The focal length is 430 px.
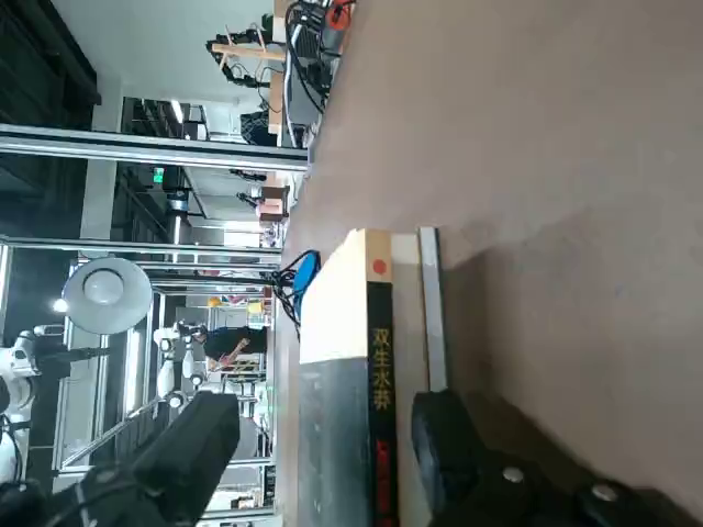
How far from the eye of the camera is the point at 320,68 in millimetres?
669

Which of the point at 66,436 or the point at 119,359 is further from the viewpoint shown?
the point at 119,359

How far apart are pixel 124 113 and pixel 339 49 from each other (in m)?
6.642

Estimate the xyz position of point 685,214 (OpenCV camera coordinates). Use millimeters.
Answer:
(73, -12, 92)

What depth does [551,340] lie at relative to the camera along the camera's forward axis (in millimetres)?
133

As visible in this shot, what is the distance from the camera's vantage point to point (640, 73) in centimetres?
10.5

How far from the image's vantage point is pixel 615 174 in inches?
4.39

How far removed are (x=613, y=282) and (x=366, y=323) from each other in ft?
0.263

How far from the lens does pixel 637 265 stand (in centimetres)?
10.4

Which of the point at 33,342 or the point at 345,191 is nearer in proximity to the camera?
the point at 345,191

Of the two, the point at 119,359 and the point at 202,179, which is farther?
the point at 202,179

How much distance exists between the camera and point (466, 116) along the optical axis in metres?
0.198

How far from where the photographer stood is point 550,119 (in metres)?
0.138

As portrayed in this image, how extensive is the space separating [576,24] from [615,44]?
0.069 feet

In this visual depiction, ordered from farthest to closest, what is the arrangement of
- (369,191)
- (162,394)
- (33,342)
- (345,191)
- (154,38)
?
(154,38), (162,394), (33,342), (345,191), (369,191)

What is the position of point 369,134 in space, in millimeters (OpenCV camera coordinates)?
(13, -121, 384)

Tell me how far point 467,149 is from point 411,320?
8.5cm

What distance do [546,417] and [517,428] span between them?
0.056 feet

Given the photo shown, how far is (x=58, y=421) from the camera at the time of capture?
3661 mm

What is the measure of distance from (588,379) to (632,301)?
26 mm

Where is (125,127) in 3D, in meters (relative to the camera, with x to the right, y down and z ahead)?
(-3.320, -2.033, 6.108)

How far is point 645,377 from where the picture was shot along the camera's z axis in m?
0.101

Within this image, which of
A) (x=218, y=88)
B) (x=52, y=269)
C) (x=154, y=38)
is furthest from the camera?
(x=218, y=88)
